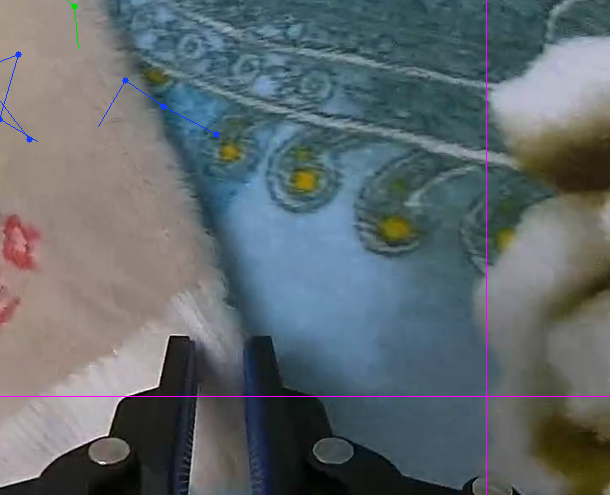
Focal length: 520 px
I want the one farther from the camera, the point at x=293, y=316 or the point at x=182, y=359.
The point at x=293, y=316.
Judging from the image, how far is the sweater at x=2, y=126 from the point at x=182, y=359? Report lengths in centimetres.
~11.9cm.
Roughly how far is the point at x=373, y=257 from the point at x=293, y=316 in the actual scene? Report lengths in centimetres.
~2.9cm.
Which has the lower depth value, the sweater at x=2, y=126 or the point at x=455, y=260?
The point at x=455, y=260.
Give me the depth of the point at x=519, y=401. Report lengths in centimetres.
~12.3cm.
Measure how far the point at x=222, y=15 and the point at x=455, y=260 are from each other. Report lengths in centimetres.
~9.8cm.
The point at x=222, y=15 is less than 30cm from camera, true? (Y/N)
Y.
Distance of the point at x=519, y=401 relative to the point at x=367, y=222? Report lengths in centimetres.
~6.2cm.
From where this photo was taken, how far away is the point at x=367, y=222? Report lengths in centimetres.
~13.6cm.
